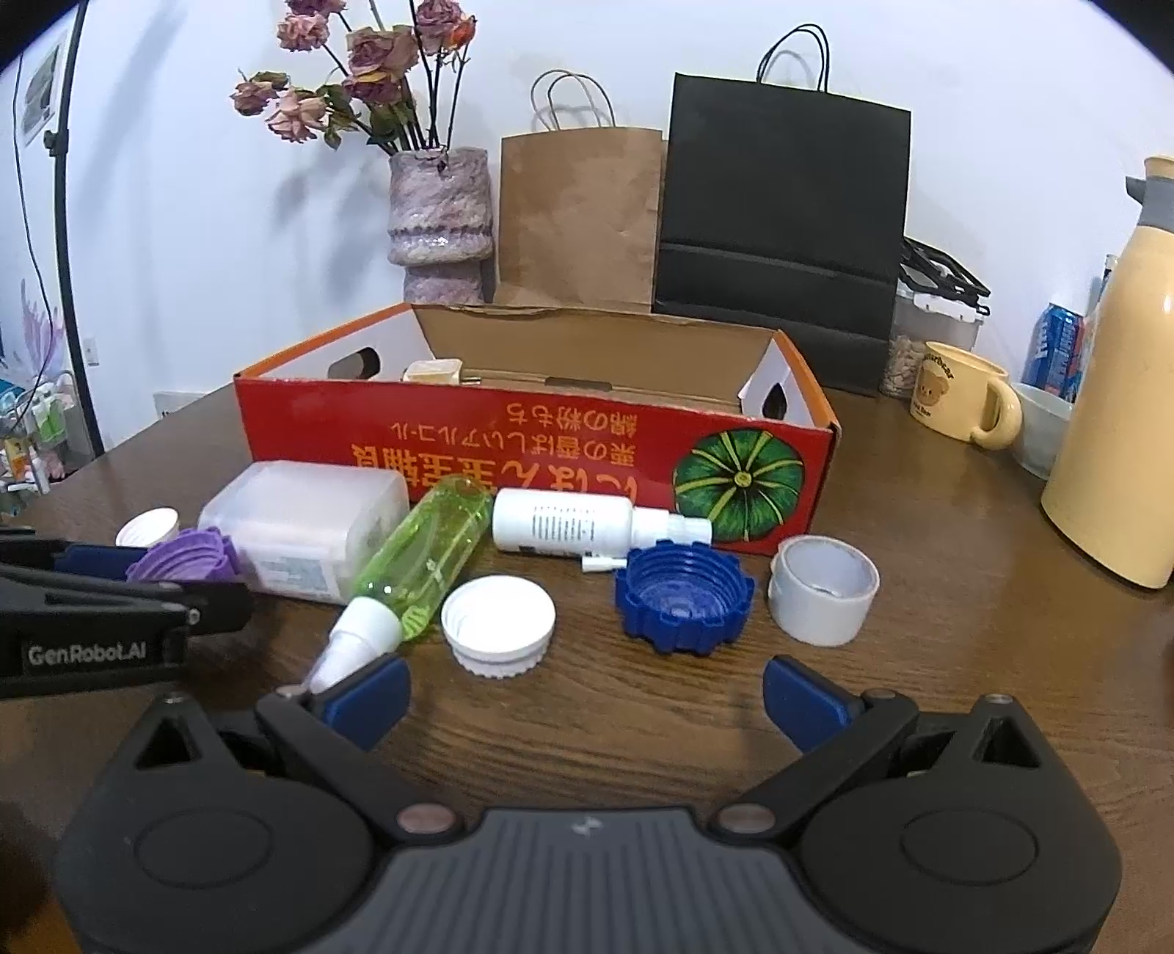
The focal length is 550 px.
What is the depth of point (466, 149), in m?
0.514
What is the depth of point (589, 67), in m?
0.501
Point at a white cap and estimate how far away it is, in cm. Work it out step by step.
Position in the image: (500, 624)
Opposite edges: (441, 626), (555, 626)
Apparent size = 555 - 441 = 114 px
Real size ~ 4.1 cm
Distance from the camera = focal length * real size / apparent size = 550 * 4.1 / 114 = 19.8 cm
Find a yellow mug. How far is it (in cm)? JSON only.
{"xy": [962, 401], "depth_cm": 42.1}
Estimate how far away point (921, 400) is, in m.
0.459
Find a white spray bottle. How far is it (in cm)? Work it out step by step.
Position in the image: (573, 525)
Opposite edges: (598, 568), (605, 495)
Apparent size = sqrt((605 - 598)**2 + (568 - 495)**2) = 73 px
Real size ~ 3.2 cm
Distance from the camera = focal length * real size / apparent size = 550 * 3.2 / 73 = 24.1 cm
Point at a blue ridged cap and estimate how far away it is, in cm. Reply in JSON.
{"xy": [684, 599], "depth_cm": 21.1}
